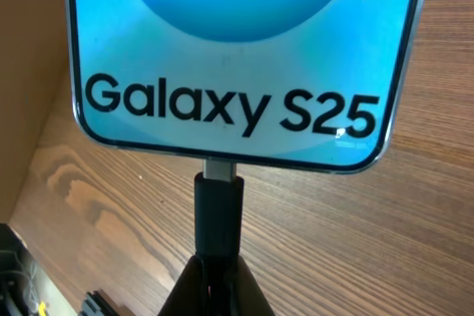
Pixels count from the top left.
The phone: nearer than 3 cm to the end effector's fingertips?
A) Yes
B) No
B)

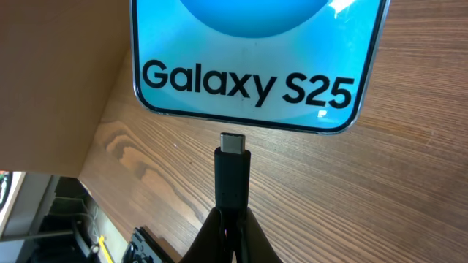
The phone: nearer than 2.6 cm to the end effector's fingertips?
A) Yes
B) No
B)

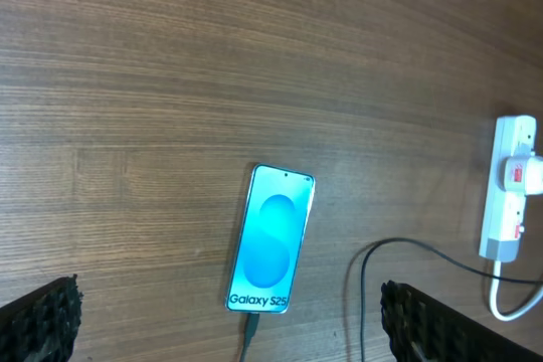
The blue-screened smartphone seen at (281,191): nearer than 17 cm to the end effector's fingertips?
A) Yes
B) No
B)

